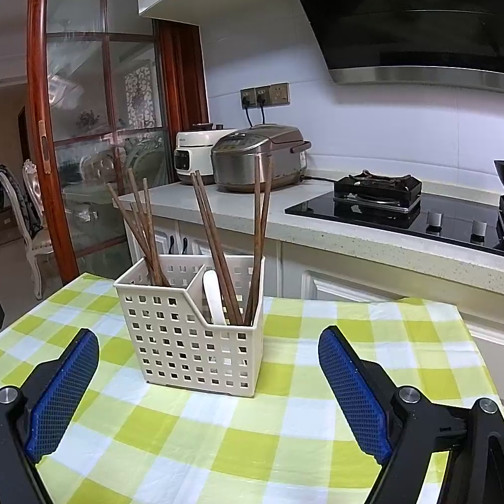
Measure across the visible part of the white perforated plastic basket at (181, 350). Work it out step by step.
True span ≈ 16.1 cm
Edge pixels: (186, 388), (189, 255)
Span in pixels = sqrt((189 - 186)^2 + (388 - 255)^2) = 133 px
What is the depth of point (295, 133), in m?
0.986
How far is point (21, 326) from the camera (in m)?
0.509
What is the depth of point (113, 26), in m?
1.127
